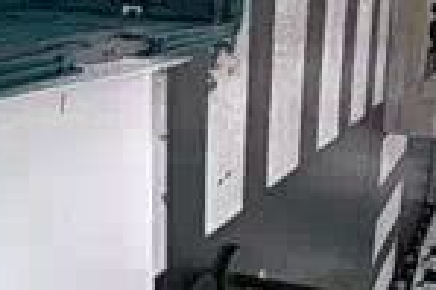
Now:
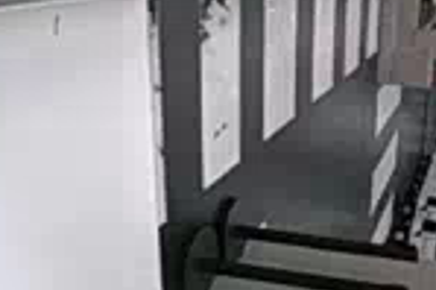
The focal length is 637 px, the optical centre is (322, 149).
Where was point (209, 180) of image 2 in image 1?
[211, 226]
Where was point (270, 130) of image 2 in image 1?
[274, 177]
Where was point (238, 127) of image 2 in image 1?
[242, 174]
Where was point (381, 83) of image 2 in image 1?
[387, 131]
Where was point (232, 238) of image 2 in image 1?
[231, 287]
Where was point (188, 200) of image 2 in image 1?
[189, 247]
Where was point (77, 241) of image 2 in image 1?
out of view
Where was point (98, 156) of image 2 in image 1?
[96, 229]
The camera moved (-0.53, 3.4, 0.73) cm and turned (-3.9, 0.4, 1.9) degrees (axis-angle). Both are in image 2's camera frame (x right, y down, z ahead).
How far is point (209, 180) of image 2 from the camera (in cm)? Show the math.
In image 1: (211, 226)
Lens distortion: small
With the camera's turn undone = (211, 226) rotated by (3.9, -0.4, -1.9) degrees = (209, 186)
Shift in y = 186 - 180 = 6 px, too small to triangulate
Depth by eye: about 273.7 cm
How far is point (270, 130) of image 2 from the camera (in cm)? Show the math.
In image 1: (274, 177)
Lens distortion: small
With the camera's turn undone = (274, 177) rotated by (3.9, -0.4, -1.9) degrees = (270, 135)
Shift in y = 135 - 130 = 5 px, too small to triangulate
Depth by eye: about 345.5 cm
